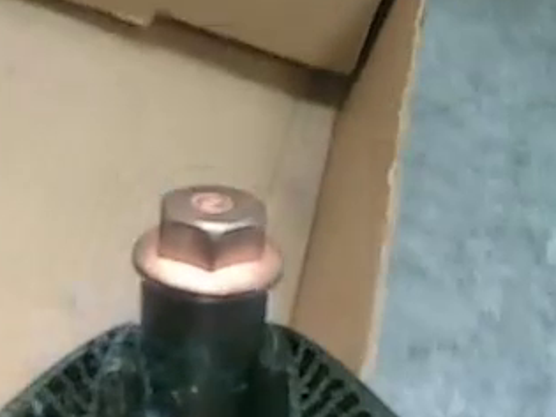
i need the depth for the sleeved bolt seen at (207, 250) Answer: The sleeved bolt seen at (207, 250) sits about 10.2 cm away.
From the camera, how far is the surface at (415, 384)? Answer: Depth: 16.4 cm.
Give the range difference of the surface at (325, 274) relative to the surface at (306, 347). Answer: The gap is 4.0 cm.
What's the range from the camera to the surface at (399, 253)? Answer: Maybe 17.9 cm.
